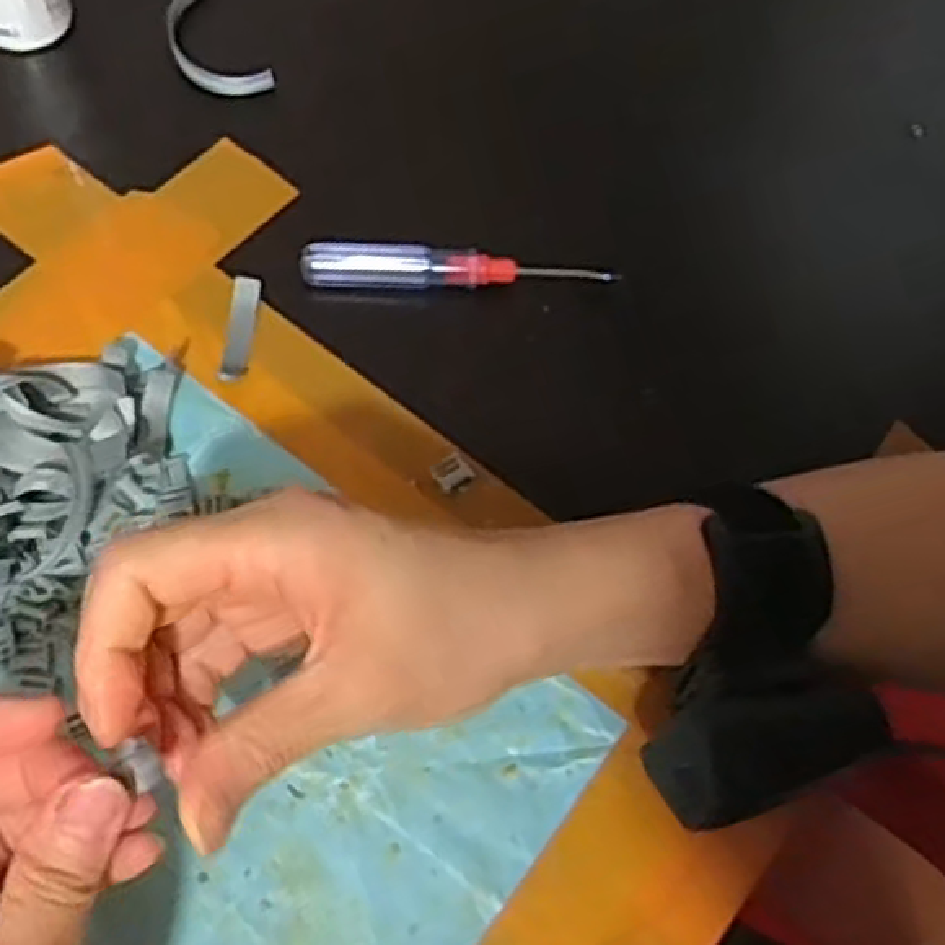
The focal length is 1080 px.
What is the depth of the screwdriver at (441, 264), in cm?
42.2
